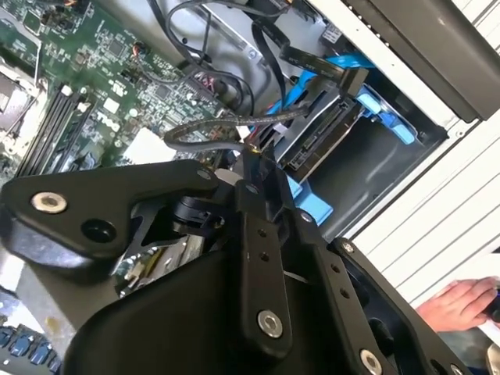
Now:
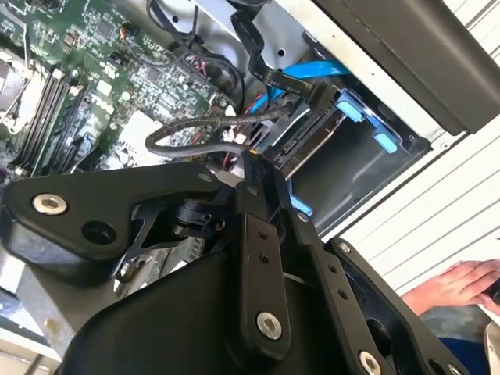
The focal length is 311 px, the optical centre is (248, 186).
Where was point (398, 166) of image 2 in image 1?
[414, 160]
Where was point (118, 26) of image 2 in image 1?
[129, 45]
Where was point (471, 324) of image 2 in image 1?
[473, 350]
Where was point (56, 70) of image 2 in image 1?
[65, 87]
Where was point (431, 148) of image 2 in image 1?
[447, 136]
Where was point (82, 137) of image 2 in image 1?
[84, 156]
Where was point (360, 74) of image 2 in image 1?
[381, 65]
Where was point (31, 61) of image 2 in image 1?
[40, 79]
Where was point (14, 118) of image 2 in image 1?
[14, 137]
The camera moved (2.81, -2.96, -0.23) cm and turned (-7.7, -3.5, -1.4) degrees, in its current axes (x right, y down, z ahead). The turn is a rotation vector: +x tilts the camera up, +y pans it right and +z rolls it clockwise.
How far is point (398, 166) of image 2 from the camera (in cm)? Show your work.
In image 1: (414, 160)
Lens distortion: small
Corrected for the turn = (414, 160) rotated by (7.7, 3.5, 1.4) degrees = (444, 120)
Parallax in x = 444 - 398 = 46 px
Pixels from centre = 444 - 248 = 196 px
Depth = (focal length × move right - pixels from centre × move ahead) / parallax = (311 × 2.81 - 196 × (-0.23)) / 46 = (873.91 - (-45.08)) / 46 = 918.99 / 46 = 20.0 cm
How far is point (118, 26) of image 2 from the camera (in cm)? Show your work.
In image 1: (129, 45)
Lens distortion: small
Corrected for the turn = (129, 45) rotated by (7.7, 3.5, 1.4) degrees = (147, -8)
Parallax in y = -8 - 26 = -34 px
Pixels from centre = -8 - 186 = -194 px
Depth = (focal length × move down - pixels from centre × move ahead) / parallax = (311 × (-2.96) - (-194) × (-0.23)) / (-34) = (-920.56 - 44.62) / (-34) = -965.18 / (-34) = 28.4 cm
